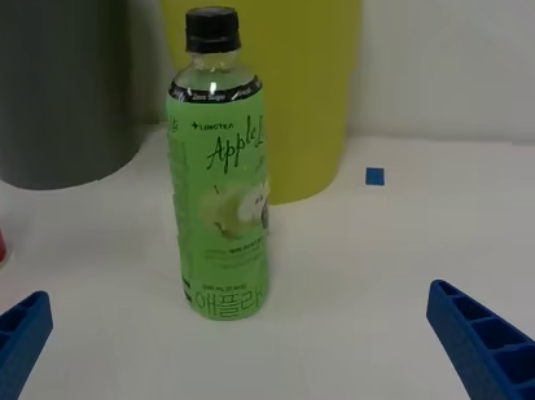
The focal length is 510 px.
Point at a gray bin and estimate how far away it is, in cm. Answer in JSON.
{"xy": [44, 65], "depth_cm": 47.4}
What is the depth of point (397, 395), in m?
0.298
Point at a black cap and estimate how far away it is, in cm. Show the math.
Position in the image: (204, 30)
Opposite edges: (185, 29), (237, 29)
Span in the image = 237 - 185 = 52 px
Actual span ≈ 2.9 cm
Distance = focal length · actual span / span in the image = 510 · 2.9 / 52 = 28.4 cm
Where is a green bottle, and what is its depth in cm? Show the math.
Position in the image: (216, 154)
Opposite edges: (171, 166), (264, 160)
Span in the image = √((264 - 171)² + (166 - 160)²) = 93 px
Actual span ≈ 5.7 cm
Distance = focal length · actual span / span in the image = 510 · 5.7 / 93 = 31.3 cm
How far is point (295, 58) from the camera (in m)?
0.420
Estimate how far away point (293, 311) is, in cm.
36.3
